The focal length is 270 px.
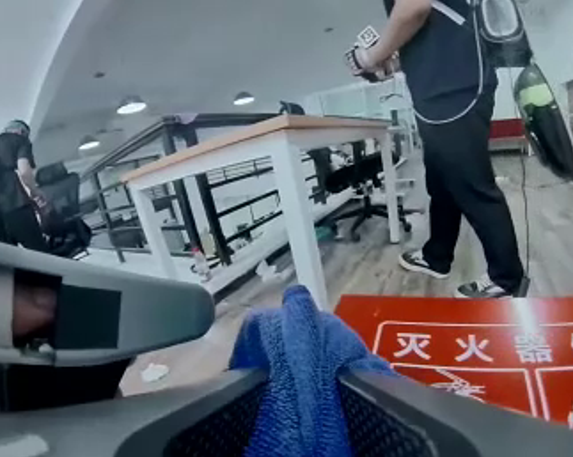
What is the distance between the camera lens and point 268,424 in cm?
9.2

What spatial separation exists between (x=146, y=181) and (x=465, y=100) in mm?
1142

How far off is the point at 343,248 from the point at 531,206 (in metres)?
1.618

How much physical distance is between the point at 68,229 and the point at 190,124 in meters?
1.630

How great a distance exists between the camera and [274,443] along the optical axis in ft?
0.286

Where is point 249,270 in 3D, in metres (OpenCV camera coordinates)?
(-0.233, 0.257, 1.642)

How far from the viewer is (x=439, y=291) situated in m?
1.044

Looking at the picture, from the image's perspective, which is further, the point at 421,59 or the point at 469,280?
the point at 469,280

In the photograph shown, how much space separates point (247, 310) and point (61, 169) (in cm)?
231.3

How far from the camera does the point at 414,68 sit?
0.816 meters

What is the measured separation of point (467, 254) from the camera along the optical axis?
1279mm

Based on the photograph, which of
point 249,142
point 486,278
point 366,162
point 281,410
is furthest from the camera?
point 366,162

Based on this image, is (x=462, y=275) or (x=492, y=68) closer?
(x=492, y=68)

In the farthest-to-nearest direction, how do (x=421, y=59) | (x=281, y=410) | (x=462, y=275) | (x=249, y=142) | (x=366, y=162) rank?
(x=366, y=162), (x=462, y=275), (x=421, y=59), (x=249, y=142), (x=281, y=410)

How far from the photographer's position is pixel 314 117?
65.9cm

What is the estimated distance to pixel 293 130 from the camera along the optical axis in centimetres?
61.0

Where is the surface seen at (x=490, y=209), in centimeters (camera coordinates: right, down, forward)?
(72.4, -7.4, 80.5)

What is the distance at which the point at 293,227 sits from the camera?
25.90 inches

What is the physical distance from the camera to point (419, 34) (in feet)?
2.452

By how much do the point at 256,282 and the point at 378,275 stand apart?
2.320 feet

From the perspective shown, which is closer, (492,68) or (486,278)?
(492,68)

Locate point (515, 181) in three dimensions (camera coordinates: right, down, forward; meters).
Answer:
(2.608, -0.575, 2.454)

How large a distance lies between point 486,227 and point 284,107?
1.641 m
